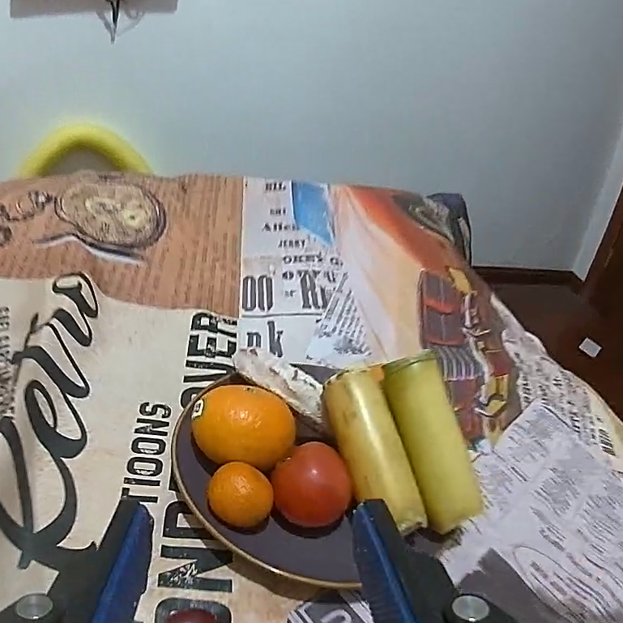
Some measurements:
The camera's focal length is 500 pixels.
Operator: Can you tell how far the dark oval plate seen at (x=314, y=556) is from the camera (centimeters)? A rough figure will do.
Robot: 27 centimetres
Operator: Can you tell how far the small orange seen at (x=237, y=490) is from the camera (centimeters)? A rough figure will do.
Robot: 26 centimetres
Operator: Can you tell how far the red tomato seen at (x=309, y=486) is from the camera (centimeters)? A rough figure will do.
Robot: 27 centimetres
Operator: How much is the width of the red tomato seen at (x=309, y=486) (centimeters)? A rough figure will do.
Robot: 5 centimetres
